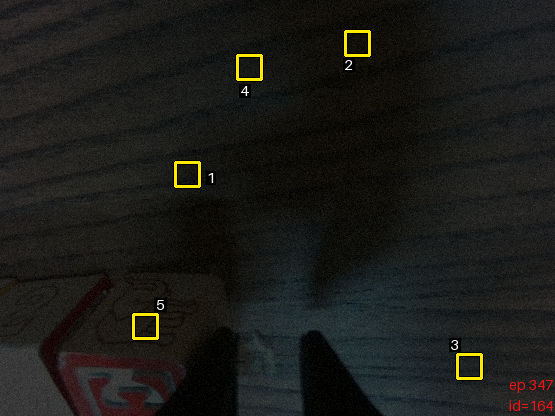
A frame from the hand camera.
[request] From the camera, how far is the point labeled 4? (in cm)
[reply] 8.1 cm
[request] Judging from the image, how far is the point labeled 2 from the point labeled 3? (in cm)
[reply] 9.2 cm
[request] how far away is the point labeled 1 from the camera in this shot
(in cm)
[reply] 9.4 cm
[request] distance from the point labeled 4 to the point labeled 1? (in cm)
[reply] 2.9 cm
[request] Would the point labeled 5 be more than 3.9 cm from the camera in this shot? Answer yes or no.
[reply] Yes
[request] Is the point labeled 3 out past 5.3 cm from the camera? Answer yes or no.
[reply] Yes
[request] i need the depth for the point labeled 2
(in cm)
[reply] 7.6 cm
